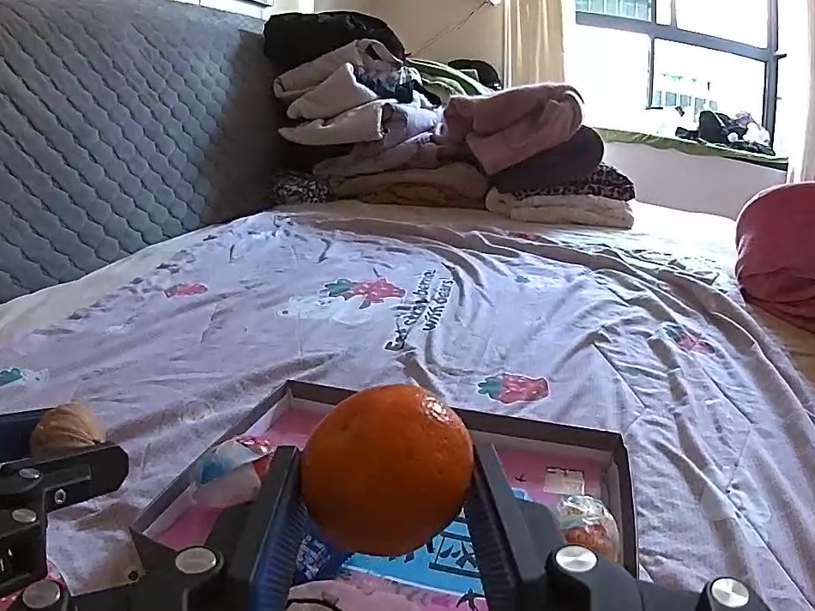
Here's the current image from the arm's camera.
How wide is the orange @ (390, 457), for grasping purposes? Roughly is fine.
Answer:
36 mm
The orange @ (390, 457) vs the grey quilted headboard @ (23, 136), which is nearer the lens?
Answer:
The orange
